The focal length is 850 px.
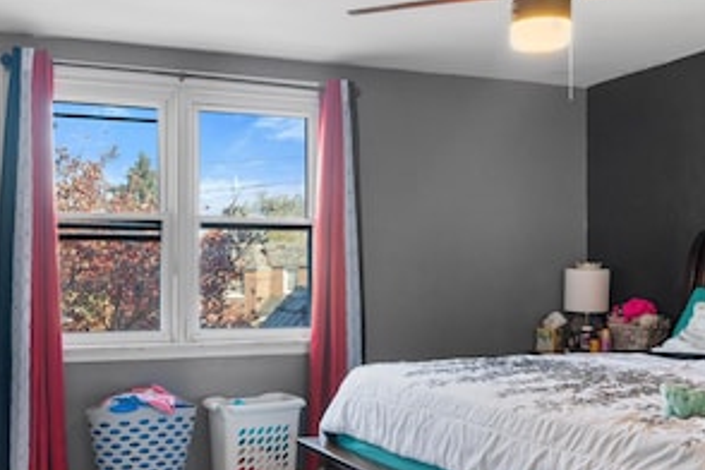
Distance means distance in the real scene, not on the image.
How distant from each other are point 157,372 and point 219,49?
72.2 inches

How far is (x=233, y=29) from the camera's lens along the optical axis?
4.41 metres

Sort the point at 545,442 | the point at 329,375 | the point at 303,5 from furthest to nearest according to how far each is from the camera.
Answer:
the point at 329,375 → the point at 303,5 → the point at 545,442

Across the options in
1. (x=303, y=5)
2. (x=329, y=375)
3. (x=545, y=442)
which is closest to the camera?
(x=545, y=442)

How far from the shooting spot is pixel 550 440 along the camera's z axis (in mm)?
2549

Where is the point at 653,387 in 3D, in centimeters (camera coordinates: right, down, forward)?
(109, 56, 319)

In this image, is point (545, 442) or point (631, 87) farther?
point (631, 87)

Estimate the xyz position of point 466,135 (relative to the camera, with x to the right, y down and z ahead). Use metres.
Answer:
(0.71, -0.62, 5.51)

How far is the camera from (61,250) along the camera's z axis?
4508 mm

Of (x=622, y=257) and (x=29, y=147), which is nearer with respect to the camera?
(x=29, y=147)

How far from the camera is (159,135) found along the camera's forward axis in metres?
4.73

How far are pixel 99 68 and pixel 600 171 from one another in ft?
10.7

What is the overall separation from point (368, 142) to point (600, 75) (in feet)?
5.21

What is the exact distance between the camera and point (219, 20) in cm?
424

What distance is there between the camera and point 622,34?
15.3 feet

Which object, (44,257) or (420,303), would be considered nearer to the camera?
(44,257)

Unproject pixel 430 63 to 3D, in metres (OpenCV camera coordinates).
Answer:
(0.45, -1.01, 5.18)

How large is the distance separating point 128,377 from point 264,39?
6.45ft

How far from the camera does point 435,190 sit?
5382mm

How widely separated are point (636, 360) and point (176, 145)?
2.65m

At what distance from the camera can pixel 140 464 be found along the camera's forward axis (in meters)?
4.14

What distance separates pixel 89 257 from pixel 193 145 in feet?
2.80

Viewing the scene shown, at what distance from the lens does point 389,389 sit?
3388 millimetres
